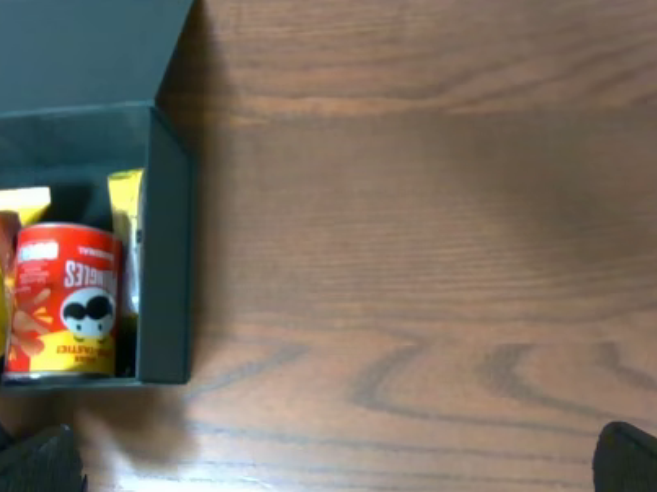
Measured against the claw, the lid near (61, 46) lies left.
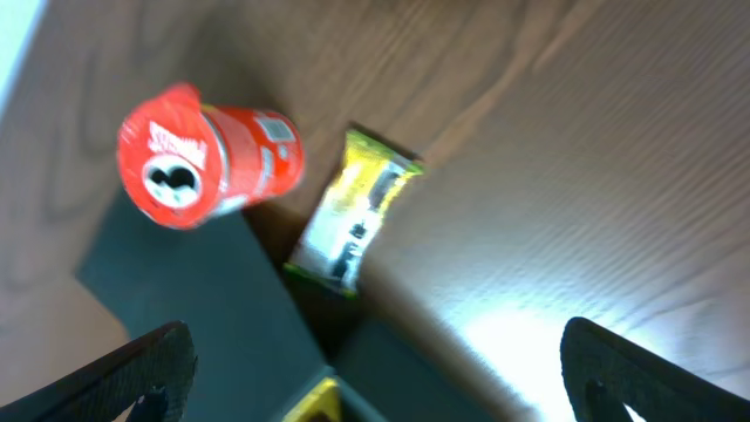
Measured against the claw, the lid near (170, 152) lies left.
